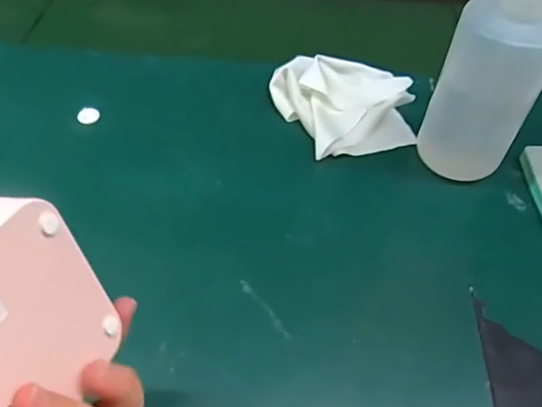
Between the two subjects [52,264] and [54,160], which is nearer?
[52,264]

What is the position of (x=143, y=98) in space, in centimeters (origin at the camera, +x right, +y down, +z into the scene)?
(-12.6, -10.4, 52.2)

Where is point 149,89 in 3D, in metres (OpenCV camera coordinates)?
(-0.122, -0.115, 0.530)

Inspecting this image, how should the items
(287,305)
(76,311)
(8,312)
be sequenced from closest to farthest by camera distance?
(8,312) → (76,311) → (287,305)

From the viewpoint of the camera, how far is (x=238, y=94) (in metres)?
0.532

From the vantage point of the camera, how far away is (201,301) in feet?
1.274

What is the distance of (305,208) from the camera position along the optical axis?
17.65 inches

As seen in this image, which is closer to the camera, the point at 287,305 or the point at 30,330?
the point at 30,330

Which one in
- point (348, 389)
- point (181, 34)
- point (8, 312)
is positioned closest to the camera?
point (8, 312)

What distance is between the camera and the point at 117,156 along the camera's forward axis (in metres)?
0.475

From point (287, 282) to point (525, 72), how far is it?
0.232m

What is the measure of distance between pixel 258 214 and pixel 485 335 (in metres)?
0.194

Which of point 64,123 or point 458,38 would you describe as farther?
point 64,123

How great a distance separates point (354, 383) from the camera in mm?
352

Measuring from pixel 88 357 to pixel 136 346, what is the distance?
0.357 feet

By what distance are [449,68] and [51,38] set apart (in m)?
0.454

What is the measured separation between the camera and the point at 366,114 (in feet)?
1.683

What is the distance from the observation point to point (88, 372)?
0.819ft

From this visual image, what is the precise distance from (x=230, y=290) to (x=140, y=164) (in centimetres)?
15.2

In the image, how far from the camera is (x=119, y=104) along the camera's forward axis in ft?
1.700

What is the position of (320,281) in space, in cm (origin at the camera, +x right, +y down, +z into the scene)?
(3.7, 5.9, 40.0)

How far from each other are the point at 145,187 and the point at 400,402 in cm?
26.2

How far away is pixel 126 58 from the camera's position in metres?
0.558
